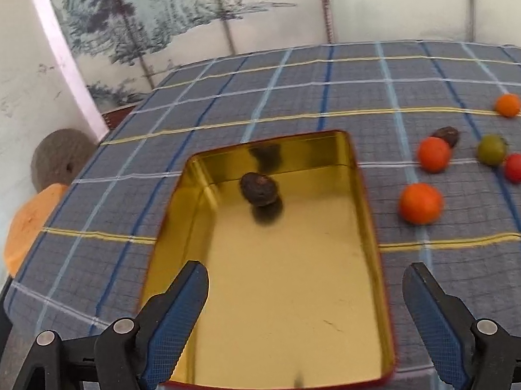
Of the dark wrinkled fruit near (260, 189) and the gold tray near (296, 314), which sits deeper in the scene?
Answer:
dark wrinkled fruit
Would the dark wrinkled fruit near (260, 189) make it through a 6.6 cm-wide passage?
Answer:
Yes
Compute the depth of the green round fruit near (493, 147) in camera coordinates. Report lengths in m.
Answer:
0.27
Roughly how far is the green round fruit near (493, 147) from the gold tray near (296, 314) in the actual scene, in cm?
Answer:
26
